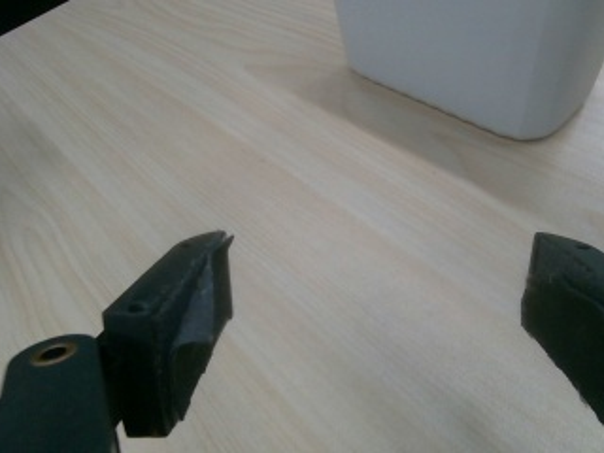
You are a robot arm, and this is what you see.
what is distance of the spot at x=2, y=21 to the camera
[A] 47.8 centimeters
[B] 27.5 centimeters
[A] 47.8 centimeters
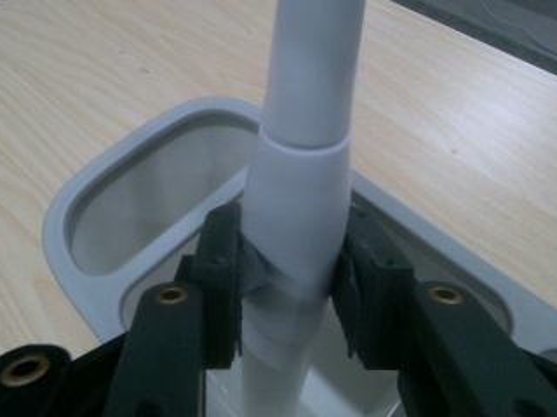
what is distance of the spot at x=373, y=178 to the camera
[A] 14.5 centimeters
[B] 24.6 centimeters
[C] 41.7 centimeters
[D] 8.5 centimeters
[B] 24.6 centimeters
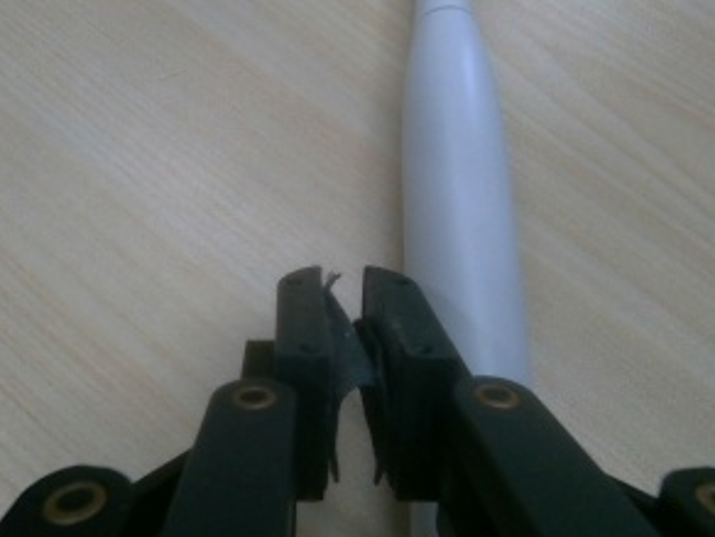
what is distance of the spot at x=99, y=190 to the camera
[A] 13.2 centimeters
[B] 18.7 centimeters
[A] 13.2 centimeters
